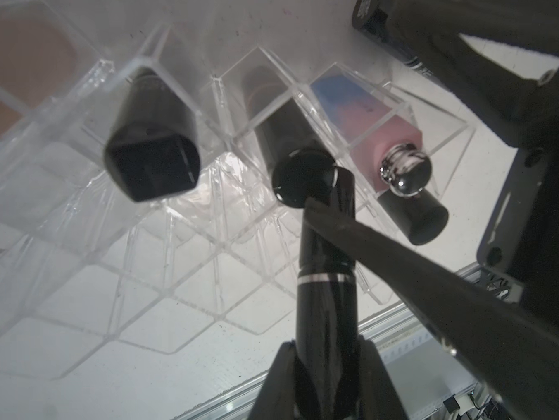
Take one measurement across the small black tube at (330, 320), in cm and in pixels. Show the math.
True size ≈ 1.9 cm
Opposite edges: (296, 321), (357, 320)
Apparent size = √((357 - 296)² + (321 - 320)²) = 61 px
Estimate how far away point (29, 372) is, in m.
0.186
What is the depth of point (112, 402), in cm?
23.5
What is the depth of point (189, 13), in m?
0.116
